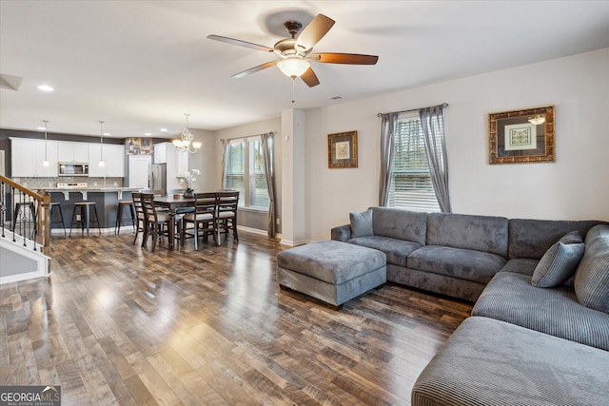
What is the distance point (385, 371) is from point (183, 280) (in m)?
2.77

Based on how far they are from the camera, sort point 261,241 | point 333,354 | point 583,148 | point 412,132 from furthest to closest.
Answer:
point 261,241
point 412,132
point 583,148
point 333,354

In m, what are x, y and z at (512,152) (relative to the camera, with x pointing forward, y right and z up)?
(3.72, 2.48, 0.60)

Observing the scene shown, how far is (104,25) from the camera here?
2643mm

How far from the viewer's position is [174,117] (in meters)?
6.55

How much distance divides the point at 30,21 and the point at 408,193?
15.0ft

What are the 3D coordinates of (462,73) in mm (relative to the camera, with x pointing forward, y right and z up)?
(3914, 1983, 1620)

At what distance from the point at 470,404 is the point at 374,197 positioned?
404cm

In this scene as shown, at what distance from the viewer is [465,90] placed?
407 cm

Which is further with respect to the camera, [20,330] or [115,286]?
[115,286]

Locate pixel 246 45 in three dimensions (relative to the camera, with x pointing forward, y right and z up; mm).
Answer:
(2400, -442, 1213)

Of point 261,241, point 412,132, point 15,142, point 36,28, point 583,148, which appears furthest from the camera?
point 15,142

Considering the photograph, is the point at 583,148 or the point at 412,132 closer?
the point at 583,148

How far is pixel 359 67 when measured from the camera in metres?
3.64

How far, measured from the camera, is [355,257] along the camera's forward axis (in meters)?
3.30

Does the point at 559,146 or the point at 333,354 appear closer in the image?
the point at 333,354

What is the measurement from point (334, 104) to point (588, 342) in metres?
4.67

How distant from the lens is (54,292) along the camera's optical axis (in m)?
3.46

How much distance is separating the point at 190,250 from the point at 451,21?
492 cm

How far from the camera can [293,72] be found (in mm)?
2547

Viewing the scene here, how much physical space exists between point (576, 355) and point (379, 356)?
114 cm

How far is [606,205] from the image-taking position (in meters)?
3.24

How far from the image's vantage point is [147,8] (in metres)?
2.40
